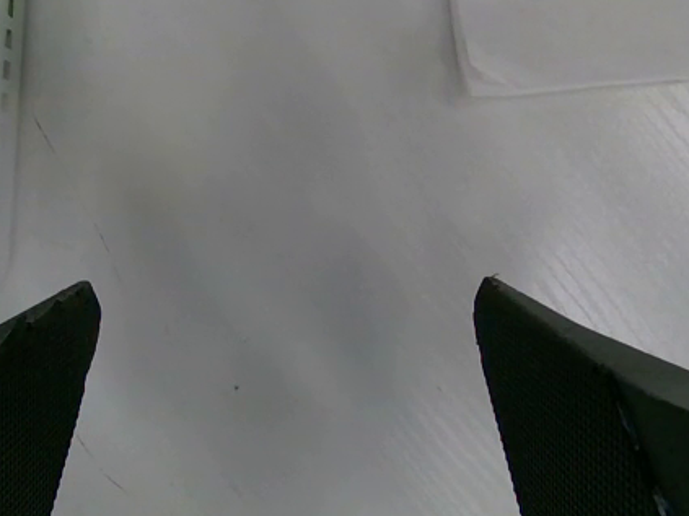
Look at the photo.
The distance of the spot at (4, 64) from the tabletop at (254, 148) is about 8.8 centimetres.
The depth of the tabletop at (254, 148) is 21.3 centimetres.
Comparing how far the spot at (557, 365) and the spot at (399, 363) are from the camera, the nearer is the spot at (557, 365).
Taking depth into account, the spot at (618, 114) and the spot at (162, 113) are 14.8 centimetres apart.
